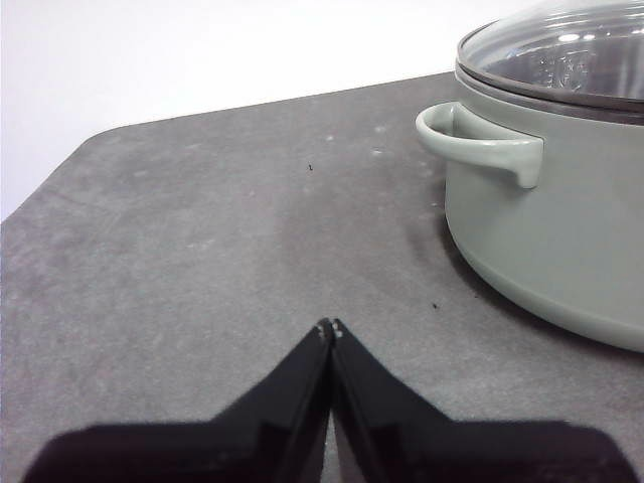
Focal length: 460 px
extra depth of point x=210, y=274 over the steamer seen at x=564, y=211 (mm):
162
point x=479, y=409 camera depth (mm):
239
point x=630, y=400 camera depth (mm):
230
nearer the camera, point x=387, y=206 or point x=505, y=210:
point x=505, y=210
depth margin point x=181, y=147 over point x=38, y=418 (mm):
372
Euclidean distance point x=630, y=400 to the steamer seen at x=564, y=211 (mm):
104
distance point x=479, y=409 to point x=387, y=206 (mm):
223
